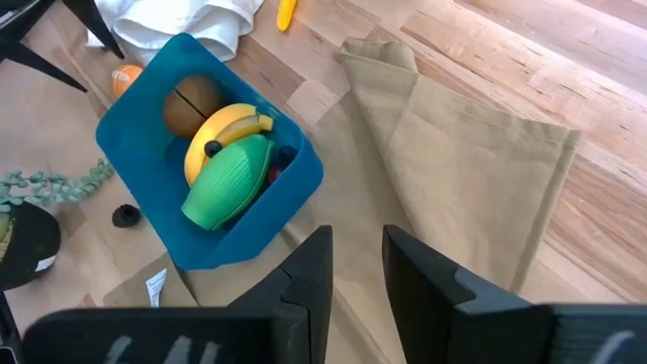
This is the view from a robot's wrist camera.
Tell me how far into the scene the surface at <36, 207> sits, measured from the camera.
In camera coordinates, the surface at <36, 207> has a depth of 13.7 inches.
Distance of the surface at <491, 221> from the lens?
From where the picture was taken, the surface at <491, 221> is about 9.2 inches away.
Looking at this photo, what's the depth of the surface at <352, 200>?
The distance from the camera to the surface at <352, 200> is 10.6 inches.
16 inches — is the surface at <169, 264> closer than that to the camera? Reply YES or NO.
YES.
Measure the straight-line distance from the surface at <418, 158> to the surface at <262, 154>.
The distance of the surface at <418, 158> from the surface at <262, 154> is about 5.0 inches.
